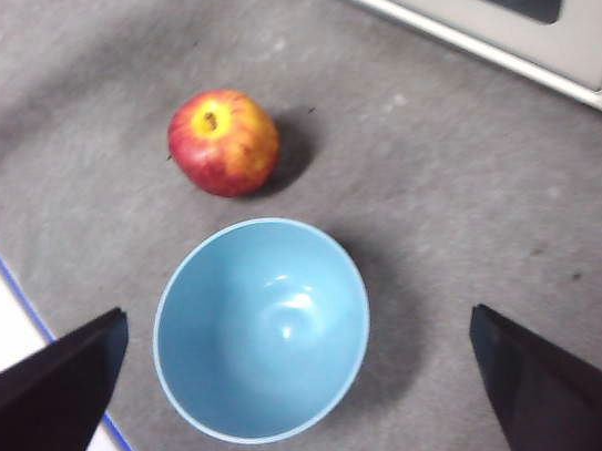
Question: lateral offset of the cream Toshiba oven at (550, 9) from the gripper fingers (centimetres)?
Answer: right by 13.9 cm

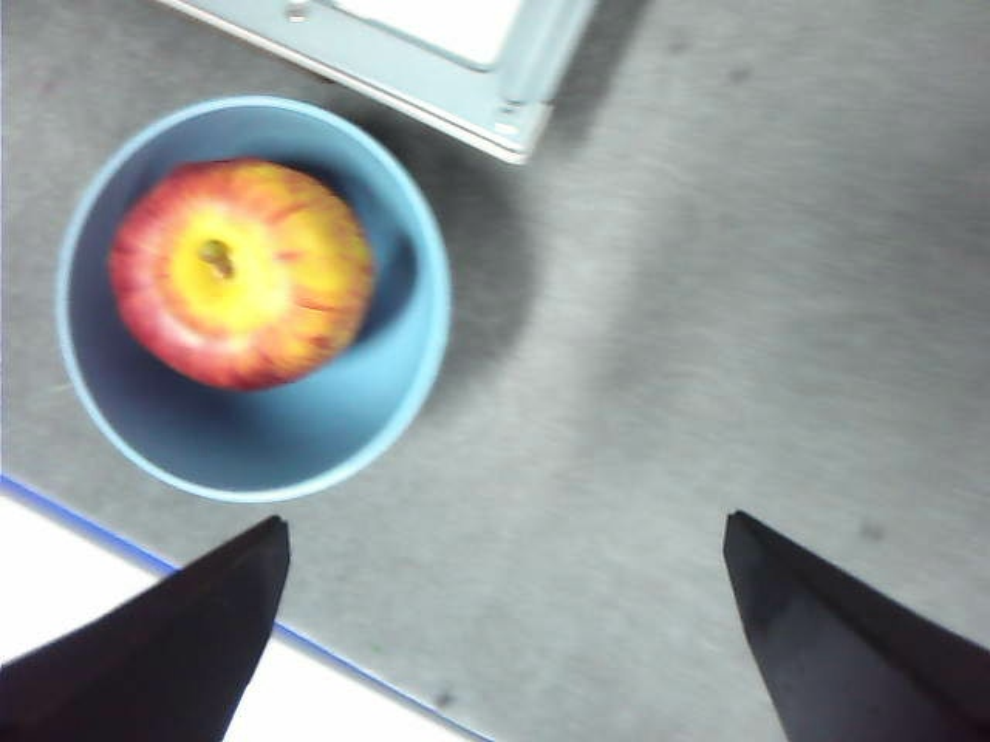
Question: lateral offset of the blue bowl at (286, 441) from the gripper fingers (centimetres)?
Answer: left by 7.3 cm

